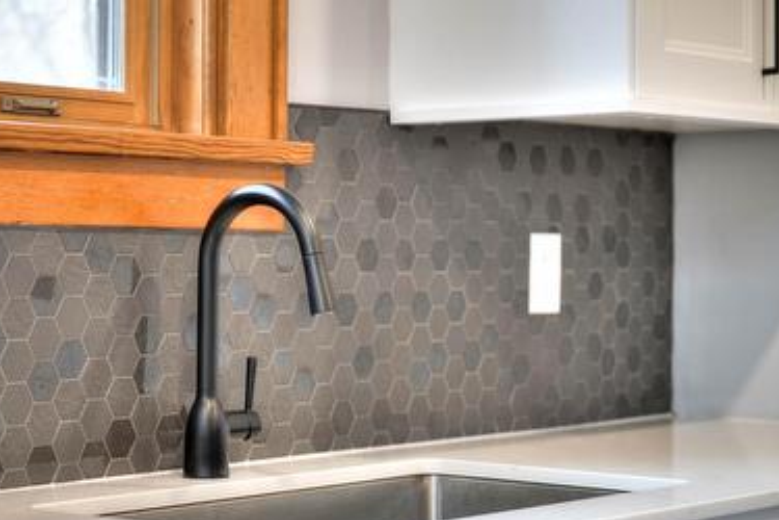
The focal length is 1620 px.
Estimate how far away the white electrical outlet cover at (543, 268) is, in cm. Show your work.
Edges: (545, 232), (545, 314)
Actual size ≈ 14.7 cm
Size in the image = 314 − 232 = 82 px
Depth = focal length × actual size / size in the image = 1620 × 14.7 / 82 = 290.4 cm
